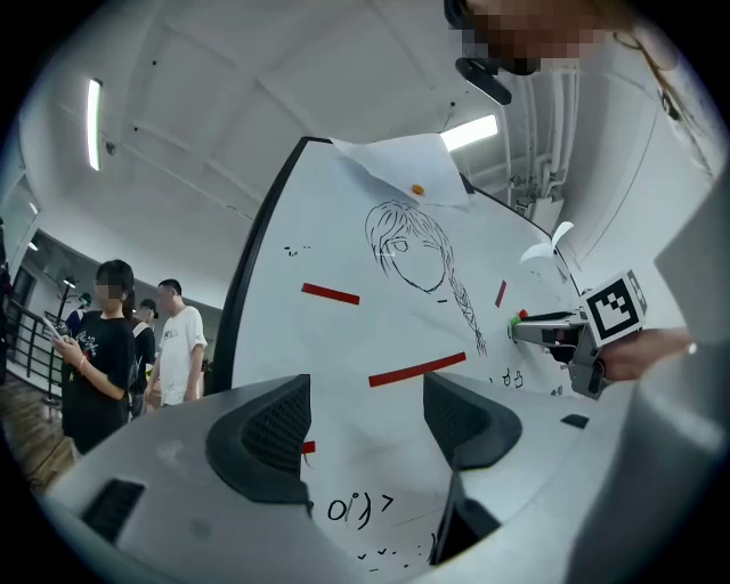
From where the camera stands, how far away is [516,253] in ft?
1.21

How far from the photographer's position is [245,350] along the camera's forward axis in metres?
0.14

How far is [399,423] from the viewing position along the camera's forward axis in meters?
0.14

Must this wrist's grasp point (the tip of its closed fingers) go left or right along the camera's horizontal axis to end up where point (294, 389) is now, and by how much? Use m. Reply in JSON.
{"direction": "left", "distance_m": 0.042}

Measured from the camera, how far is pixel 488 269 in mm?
289

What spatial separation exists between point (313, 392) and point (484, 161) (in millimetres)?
2975

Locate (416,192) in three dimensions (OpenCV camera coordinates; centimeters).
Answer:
(10.4, -21.2, 32.8)

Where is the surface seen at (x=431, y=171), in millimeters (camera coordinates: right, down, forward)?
(148, -279, 338)

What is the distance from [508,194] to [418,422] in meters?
2.77

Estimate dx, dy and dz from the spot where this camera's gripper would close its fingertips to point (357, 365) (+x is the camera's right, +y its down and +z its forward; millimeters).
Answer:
(-18, 18, 50)

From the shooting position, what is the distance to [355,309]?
0.18 meters

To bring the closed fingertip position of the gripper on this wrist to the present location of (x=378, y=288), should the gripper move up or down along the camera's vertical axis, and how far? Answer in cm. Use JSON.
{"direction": "up", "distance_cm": 5.8}

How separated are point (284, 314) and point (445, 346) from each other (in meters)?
0.19

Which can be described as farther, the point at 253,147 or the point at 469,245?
the point at 253,147

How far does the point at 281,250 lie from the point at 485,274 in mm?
331

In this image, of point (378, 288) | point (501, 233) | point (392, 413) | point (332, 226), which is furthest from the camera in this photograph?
point (501, 233)

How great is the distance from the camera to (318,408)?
0.438ft

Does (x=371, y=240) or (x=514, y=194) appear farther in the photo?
(x=514, y=194)

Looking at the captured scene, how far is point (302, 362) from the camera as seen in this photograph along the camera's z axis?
0.484 ft

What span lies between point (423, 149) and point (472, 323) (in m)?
0.38

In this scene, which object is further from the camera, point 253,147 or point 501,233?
point 253,147

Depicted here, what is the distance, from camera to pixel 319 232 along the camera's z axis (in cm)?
21.6

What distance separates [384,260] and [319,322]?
116 mm

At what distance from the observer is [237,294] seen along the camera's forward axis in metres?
0.15

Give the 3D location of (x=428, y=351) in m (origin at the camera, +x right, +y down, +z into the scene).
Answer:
(0.069, 0.069, 0.185)

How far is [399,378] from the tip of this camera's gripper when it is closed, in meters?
0.07

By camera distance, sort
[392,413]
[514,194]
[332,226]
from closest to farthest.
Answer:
[392,413], [332,226], [514,194]
